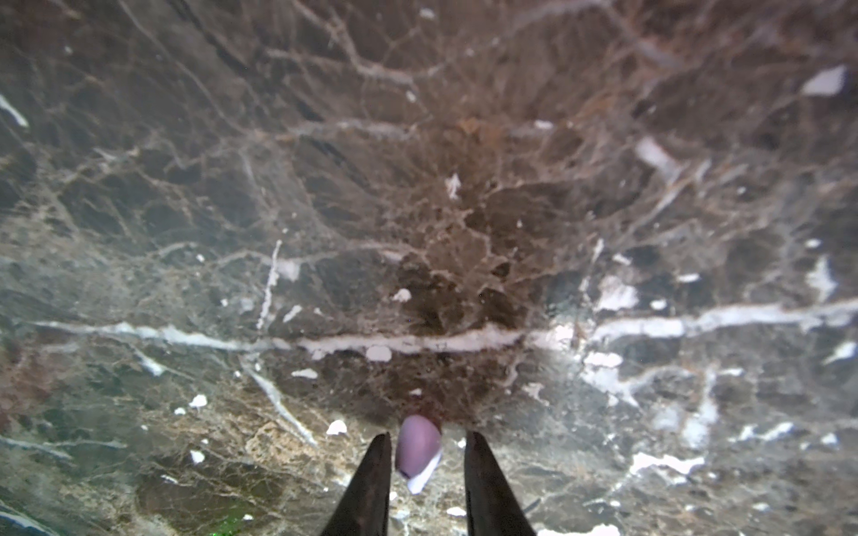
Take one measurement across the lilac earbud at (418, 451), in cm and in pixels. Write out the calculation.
Real size ≈ 2.7 cm
Edge pixels: (411, 492), (424, 417)
Apparent size = √((424 − 411)² + (492 − 417)²) = 76 px
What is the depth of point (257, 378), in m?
0.105
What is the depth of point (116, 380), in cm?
11.6
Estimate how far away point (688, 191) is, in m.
0.066
